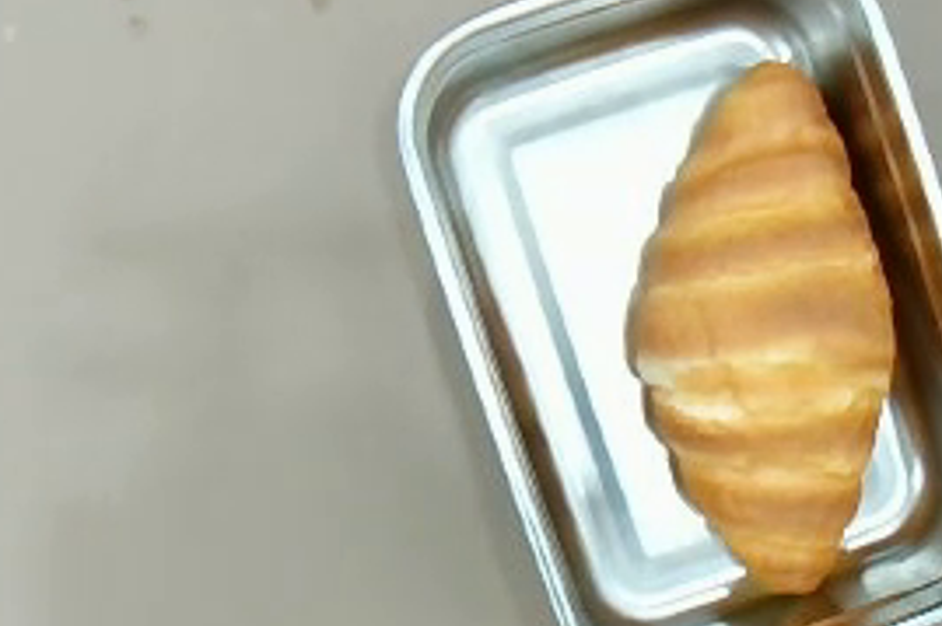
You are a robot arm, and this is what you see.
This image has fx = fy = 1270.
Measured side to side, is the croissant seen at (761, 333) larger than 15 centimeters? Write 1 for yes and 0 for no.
0
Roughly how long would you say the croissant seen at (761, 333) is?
12.5 centimeters
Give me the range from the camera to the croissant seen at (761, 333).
32.1 centimeters
